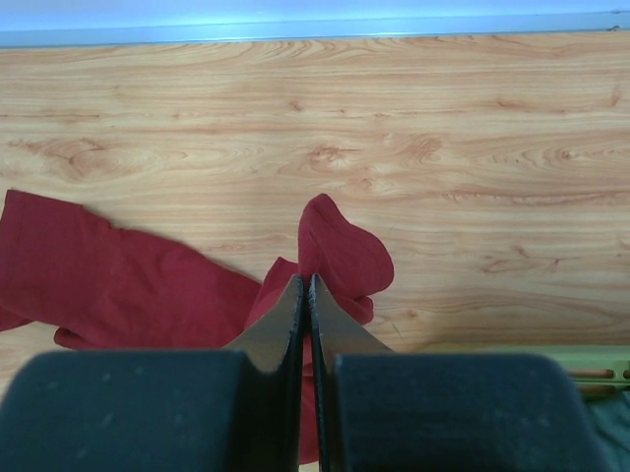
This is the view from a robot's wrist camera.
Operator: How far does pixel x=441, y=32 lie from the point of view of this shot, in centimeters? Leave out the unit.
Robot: 46.5
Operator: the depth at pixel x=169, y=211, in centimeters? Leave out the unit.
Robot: 45.7
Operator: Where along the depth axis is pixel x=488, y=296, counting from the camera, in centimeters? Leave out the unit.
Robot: 42.0
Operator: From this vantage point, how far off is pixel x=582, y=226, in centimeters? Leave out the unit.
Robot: 42.2
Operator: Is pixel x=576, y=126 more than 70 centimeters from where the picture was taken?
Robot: No.
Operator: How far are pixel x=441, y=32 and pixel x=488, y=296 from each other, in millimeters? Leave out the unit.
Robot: 322
